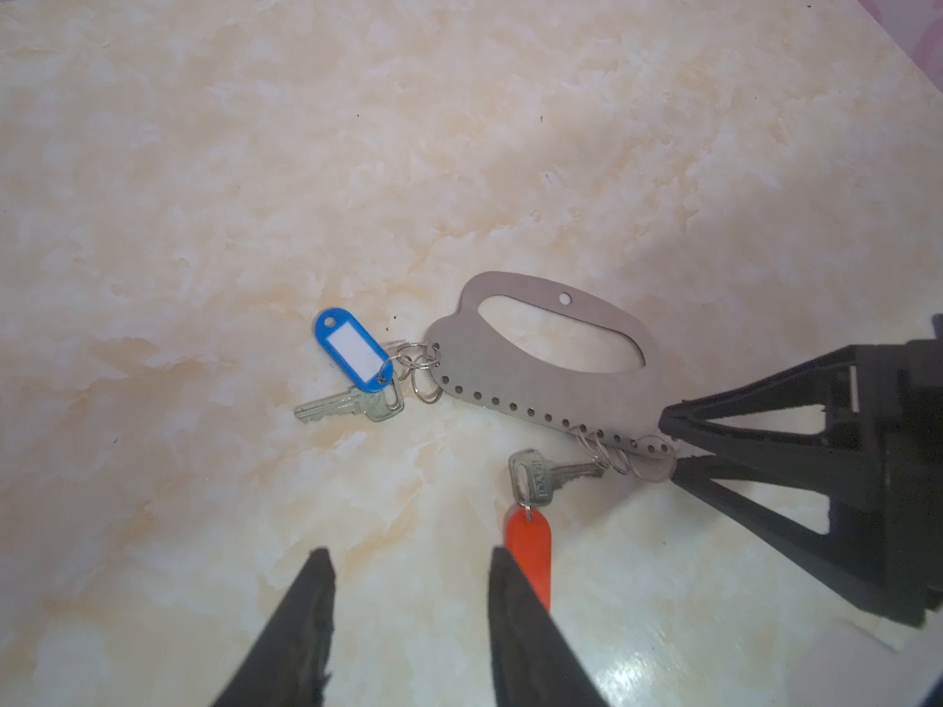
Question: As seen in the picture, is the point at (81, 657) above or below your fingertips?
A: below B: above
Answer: A

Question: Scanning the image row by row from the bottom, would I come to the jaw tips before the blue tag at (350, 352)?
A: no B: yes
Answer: B

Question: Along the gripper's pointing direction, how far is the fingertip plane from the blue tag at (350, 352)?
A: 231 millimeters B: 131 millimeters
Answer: B

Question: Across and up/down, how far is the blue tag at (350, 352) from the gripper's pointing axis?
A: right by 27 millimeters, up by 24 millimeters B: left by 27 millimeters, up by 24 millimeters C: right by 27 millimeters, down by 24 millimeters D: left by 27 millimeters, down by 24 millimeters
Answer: D

